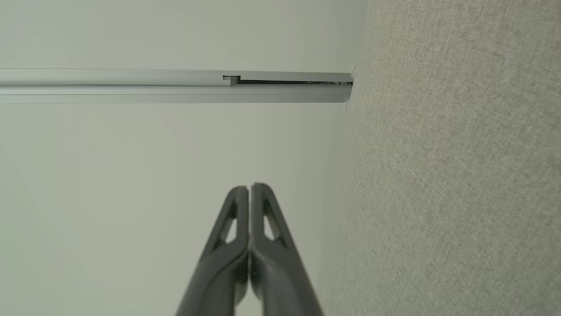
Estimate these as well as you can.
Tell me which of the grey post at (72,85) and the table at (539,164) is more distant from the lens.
the grey post
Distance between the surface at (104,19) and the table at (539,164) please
approximately 69.8 centimetres
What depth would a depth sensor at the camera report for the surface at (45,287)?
approximately 91.6 centimetres
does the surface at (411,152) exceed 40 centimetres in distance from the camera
no
